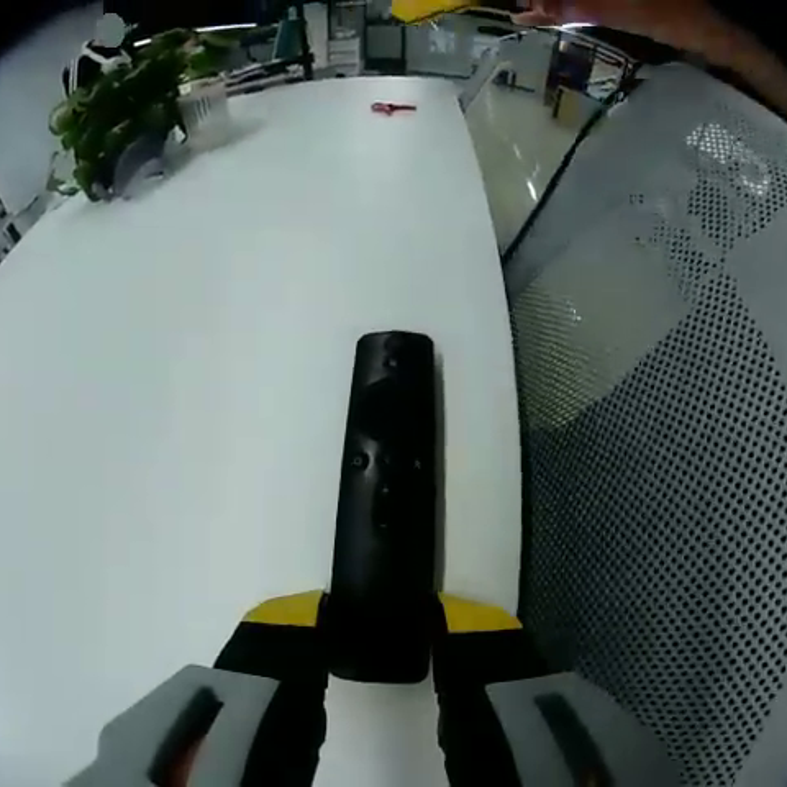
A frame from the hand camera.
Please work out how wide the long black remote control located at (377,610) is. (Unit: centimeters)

Roughly 3.5 centimeters.

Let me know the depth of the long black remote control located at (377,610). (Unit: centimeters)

Roughly 10.5 centimeters.

